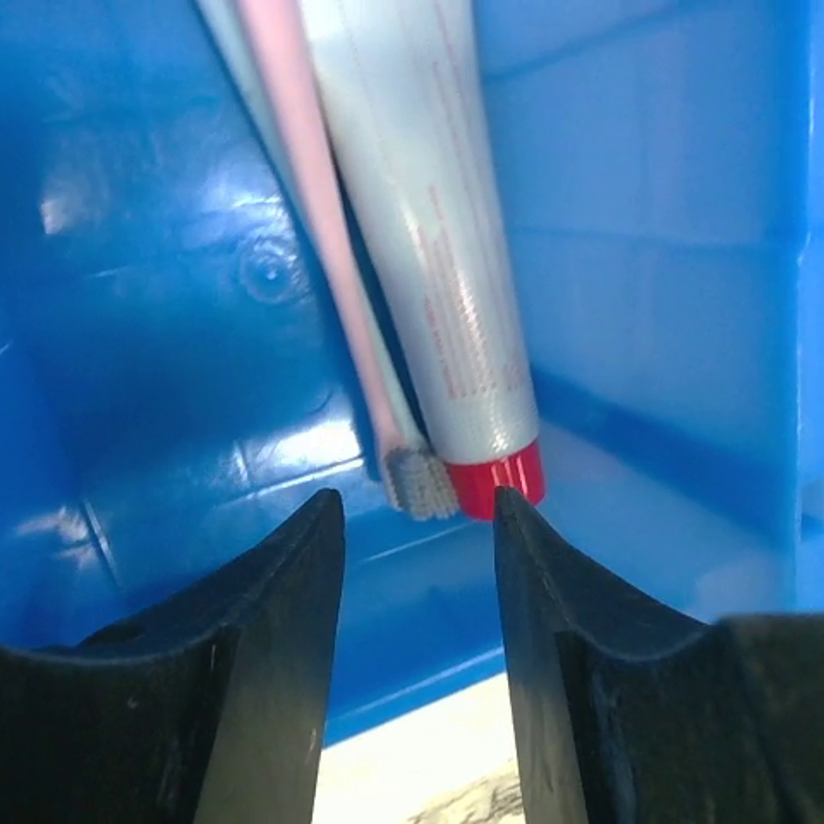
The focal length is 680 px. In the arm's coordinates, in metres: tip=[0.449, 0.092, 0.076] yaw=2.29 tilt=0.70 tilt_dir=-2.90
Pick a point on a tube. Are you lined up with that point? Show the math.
Tube: at (395, 64)
Going straight down, the gripper lands at: (355, 436)
Gap right in the image ≈ 0.010 m
Gap up in the image ≈ 0.100 m
Image right, in the arm's axes = (cos(yaw), sin(yaw)) = (cos(2.29), sin(2.29)) = (-0.659, 0.752)
Image up, in the arm's axes = (-sin(yaw), cos(yaw)) = (-0.752, -0.659)
Move = gap right × image right + gap up × image up = 0.010 × (-0.659, 0.752) + 0.100 × (-0.752, -0.659) = (-0.082, -0.058) m
Goal = tip + move = (0.449, 0.092) + (-0.082, -0.058) = (0.367, 0.034) m
Length of the move = √((-0.082)² + (-0.058)²) = 0.100 m
Lined up (within 0.02 m)? 0.100 ≥ 0.02, so no
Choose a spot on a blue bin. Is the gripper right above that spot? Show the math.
Blue bin: at (124, 390)
Going straight down, the gripper lands at: (355, 436)
Gap right in the image ≈ -0.062 m
Gap up in the image ≈ 0.021 m
Image right, in the arm's axes = (cos(yaw), sin(yaw)) = (cos(2.29), sin(2.29)) = (-0.659, 0.752)
Image up, in the arm's axes = (-sin(yaw), cos(yaw)) = (-0.752, -0.659)
Move = gap right × image right + gap up × image up = -0.062 × (-0.659, 0.752) + 0.021 × (-0.752, -0.659) = (0.025, -0.060) m
Goal = tip + move = (0.449, 0.092) + (0.025, -0.060) = (0.474, 0.032) m
Length of the move = √(0.025² + (-0.060)²) = 0.065 m
Lined up (within 0.02 m)? 0.065 ≥ 0.02, so no
